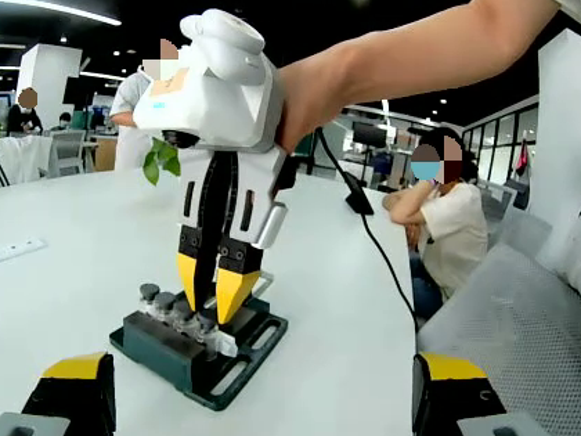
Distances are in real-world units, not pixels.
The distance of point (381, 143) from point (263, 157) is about 452.2 centimetres.
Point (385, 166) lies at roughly 484.5 centimetres from the camera.
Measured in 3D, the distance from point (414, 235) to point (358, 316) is 81.4 centimetres.
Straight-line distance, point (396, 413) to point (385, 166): 499.7 centimetres.
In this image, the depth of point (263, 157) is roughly 18.3 centimetres.
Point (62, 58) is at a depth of 398.1 centimetres.
